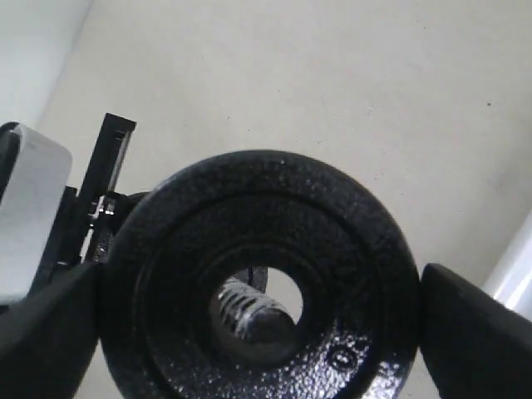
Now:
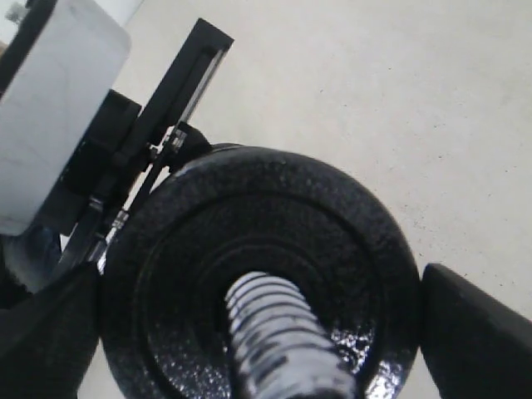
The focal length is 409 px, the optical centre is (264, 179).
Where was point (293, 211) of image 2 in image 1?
moved
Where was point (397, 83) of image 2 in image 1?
[280, 110]
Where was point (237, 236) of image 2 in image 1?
moved
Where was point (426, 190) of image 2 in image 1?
hidden
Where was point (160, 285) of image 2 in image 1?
moved
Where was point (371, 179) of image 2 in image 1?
hidden
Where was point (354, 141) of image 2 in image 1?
hidden
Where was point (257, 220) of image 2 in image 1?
moved
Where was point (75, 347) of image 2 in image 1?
on the gripper
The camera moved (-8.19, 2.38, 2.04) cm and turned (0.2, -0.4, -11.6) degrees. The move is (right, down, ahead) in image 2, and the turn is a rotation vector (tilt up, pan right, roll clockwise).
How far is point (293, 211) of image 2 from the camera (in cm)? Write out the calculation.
Same point in image 1: it moved, so can't triangulate
Depth by eye ≈ 9.6 cm
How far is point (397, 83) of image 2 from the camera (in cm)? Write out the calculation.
Same point in image 1: (280, 110)
Lens distortion: small
Corrected for the turn = (280, 110) rotated by (-0.2, 0.4, 11.6) degrees = (296, 116)
Disparity in x = 296 - 397 = -101 px
Pixels from centre = 296 - 264 = 32 px
Depth = (focal length * move right - pixels from centre * move ahead) / disparity = (409 * (-8.19) - 32 * 2.04) / (-101) = (-3349.71 - 65.28) / (-101) = -3414.99 / (-101) = 33.8 cm
